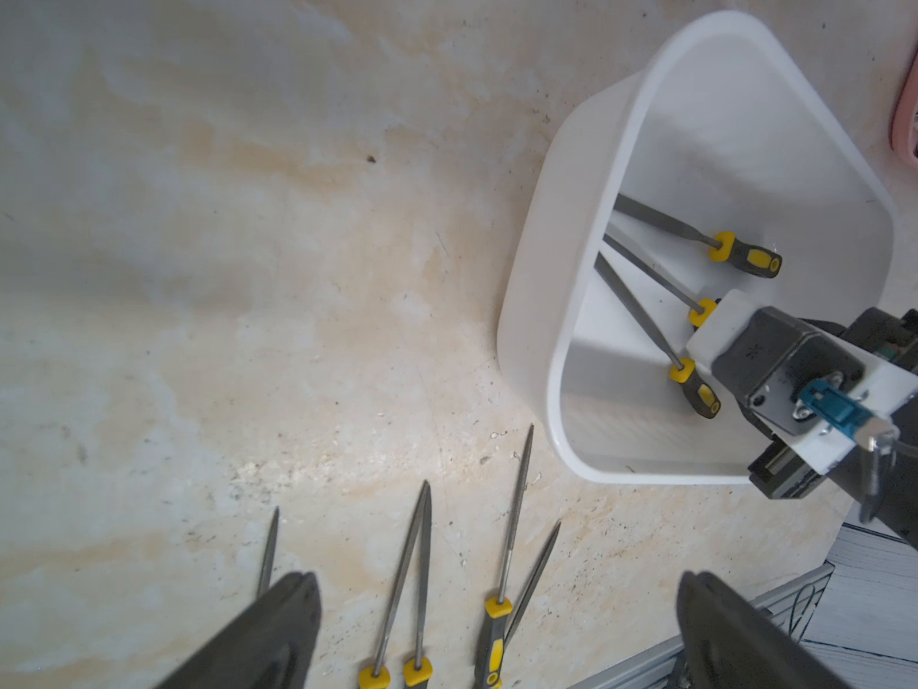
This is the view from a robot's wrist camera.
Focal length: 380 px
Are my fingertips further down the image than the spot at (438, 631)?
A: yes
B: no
B: no
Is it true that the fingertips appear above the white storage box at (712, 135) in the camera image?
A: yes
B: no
B: no
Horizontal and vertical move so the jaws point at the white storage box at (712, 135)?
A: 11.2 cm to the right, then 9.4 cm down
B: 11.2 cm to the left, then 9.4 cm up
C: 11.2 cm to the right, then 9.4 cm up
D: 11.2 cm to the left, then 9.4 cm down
C: 11.2 cm to the right, then 9.4 cm up
